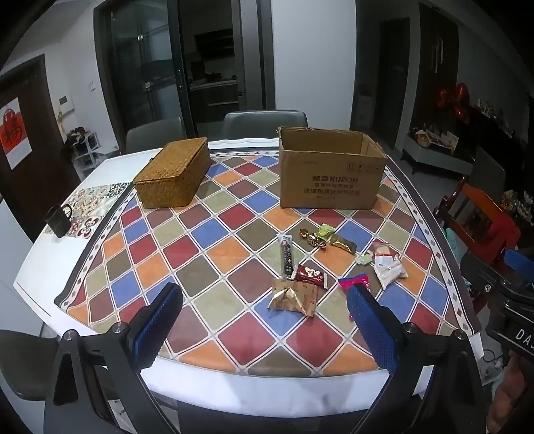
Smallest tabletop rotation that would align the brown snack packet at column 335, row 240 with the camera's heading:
57°
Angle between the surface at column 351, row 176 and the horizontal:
88°
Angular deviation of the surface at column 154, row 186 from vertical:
3°
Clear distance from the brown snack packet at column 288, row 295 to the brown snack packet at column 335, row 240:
106 millimeters
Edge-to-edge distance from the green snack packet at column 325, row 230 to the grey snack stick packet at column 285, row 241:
51 millimeters
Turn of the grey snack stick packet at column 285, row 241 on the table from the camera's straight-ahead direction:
0°
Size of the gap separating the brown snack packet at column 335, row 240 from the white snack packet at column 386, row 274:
51 millimeters
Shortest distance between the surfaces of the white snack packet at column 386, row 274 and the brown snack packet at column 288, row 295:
117 millimeters
